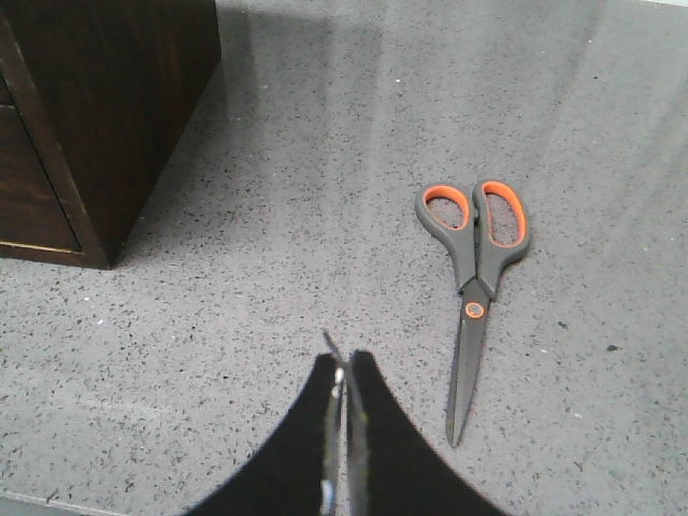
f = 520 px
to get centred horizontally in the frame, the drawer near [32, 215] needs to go right.
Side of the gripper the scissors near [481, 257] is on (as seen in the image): right
